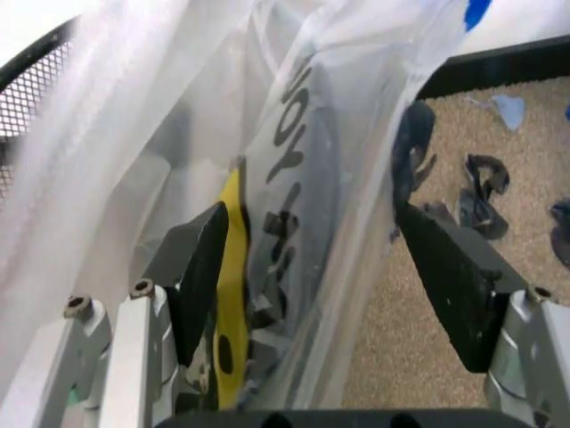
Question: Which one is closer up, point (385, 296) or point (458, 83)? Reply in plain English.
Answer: For point (385, 296) versus point (458, 83), closer to the camera is point (385, 296).

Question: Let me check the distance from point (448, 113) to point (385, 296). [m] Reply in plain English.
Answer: The real-world distance between point (448, 113) and point (385, 296) is approximately 0.240 m.

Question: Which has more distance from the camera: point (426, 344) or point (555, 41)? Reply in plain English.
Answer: Depth comparison of point (555, 41) and point (426, 344): the farther is point (555, 41).

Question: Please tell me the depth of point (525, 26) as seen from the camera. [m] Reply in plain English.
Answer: The camera sees point (525, 26) at a depth of 0.388 m.

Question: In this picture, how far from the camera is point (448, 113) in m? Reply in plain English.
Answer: Point (448, 113) is at a depth of 0.438 m.

